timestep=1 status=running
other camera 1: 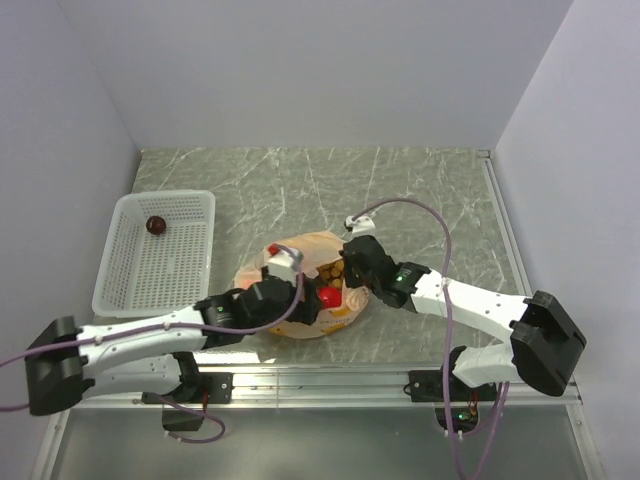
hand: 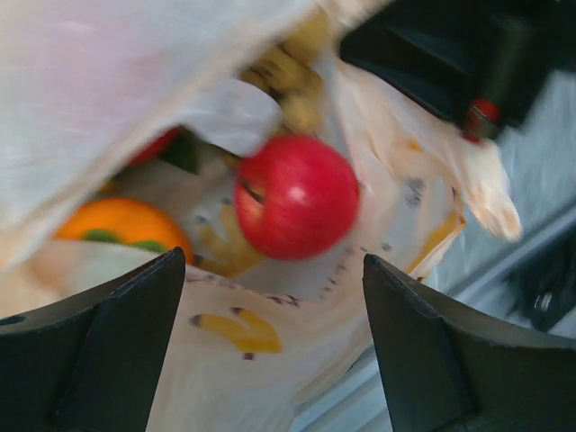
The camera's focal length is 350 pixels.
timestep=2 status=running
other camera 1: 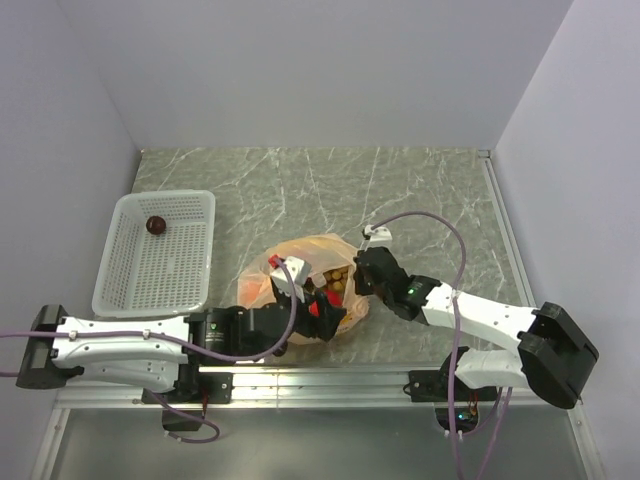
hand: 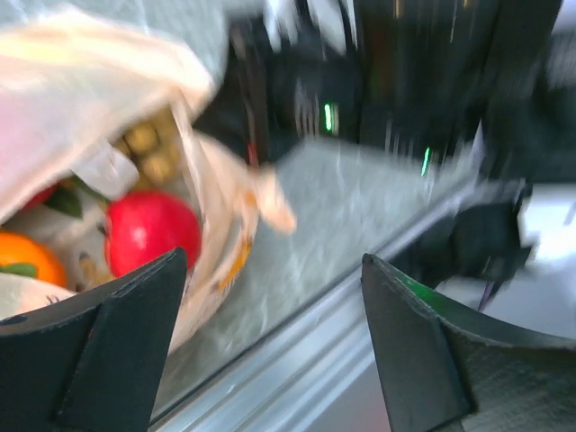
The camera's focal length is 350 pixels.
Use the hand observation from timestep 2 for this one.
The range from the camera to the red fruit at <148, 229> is 26 cm.
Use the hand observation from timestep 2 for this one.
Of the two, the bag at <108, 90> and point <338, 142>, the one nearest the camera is point <338, 142>.
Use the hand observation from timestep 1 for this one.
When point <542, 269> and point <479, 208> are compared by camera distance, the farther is point <542, 269>.
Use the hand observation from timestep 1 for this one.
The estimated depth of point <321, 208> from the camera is 20 cm.
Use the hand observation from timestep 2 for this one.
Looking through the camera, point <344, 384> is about 37 cm away.
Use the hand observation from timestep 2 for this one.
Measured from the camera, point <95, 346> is 8 cm away.
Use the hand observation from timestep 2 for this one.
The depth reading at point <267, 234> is 38 cm.
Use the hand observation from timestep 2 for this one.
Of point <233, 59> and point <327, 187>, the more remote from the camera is point <327, 187>.
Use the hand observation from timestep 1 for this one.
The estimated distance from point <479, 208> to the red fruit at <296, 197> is 9 cm.
